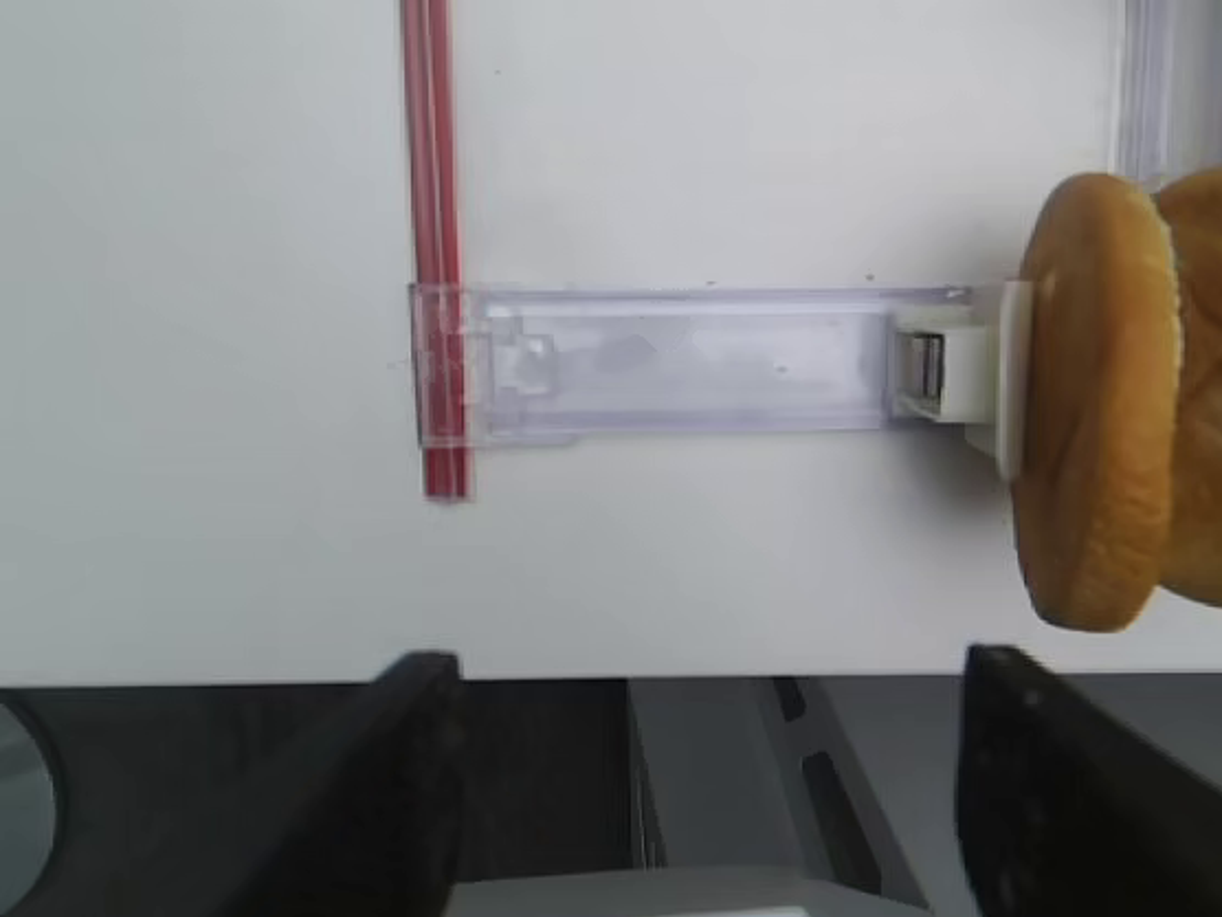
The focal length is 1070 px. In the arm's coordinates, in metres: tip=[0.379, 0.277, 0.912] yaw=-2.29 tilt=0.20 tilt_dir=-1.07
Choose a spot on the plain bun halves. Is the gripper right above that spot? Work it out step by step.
Plain bun halves: pixel (1201, 427)
Going straight down, the gripper lands at: (663, 475)
Offset right in the image ≈ 0.108 m
Offset up in the image ≈ 0.018 m
Image right, in the arm's axes = (cos(yaw), sin(yaw)) = (cos(-2.29), sin(-2.29)) = (-0.659, -0.752)
Image up, in the arm's axes = (-sin(yaw), cos(yaw)) = (0.752, -0.659)
Move = offset right · image right + offset up · image up = 0.108 · (-0.659, -0.752) + 0.018 · (0.752, -0.659) = (-0.058, -0.093) m
Target = tip + move = (0.379, 0.277) + (-0.058, -0.093) = (0.321, 0.184) m
Length of the move = √((-0.058)² + (-0.093)²) = 0.110 m
Lined up (within 0.02 m)? 0.110 ≥ 0.02, so no
